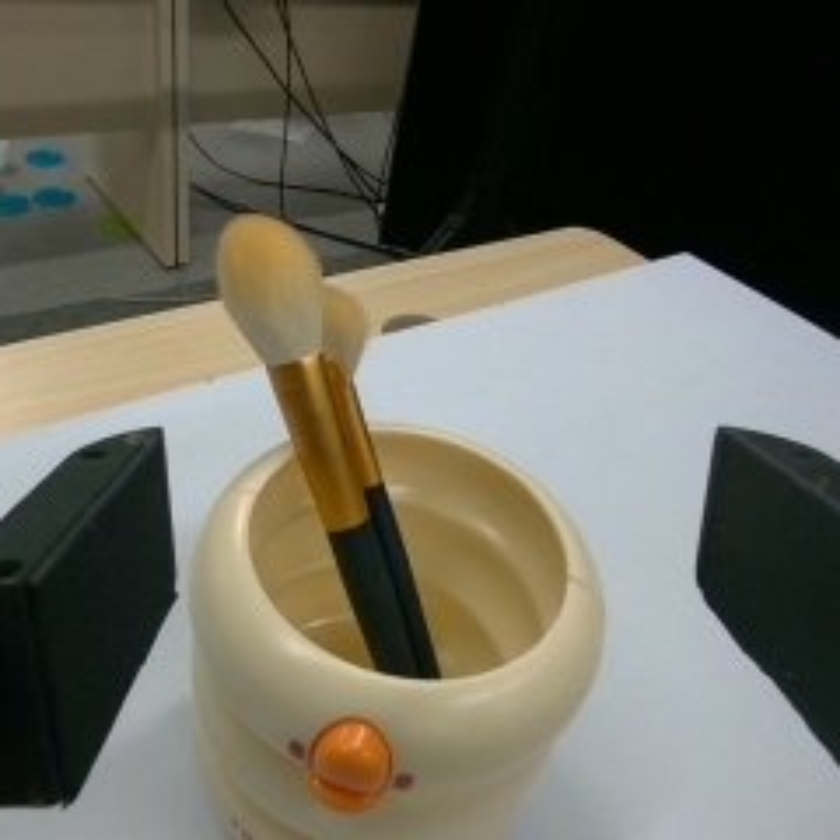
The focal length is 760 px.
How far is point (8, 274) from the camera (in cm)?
158.3
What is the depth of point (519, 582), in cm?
21.9
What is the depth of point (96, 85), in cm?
138.0
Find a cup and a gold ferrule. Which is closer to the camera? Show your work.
Cup: at (348, 754), depth ≈ 14.8 cm
Gold ferrule: at (299, 376), depth ≈ 18.3 cm
Comparison: 14.8 < 18.3
Closer to the camera: cup
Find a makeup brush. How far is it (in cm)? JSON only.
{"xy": [271, 285], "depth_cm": 17.7}
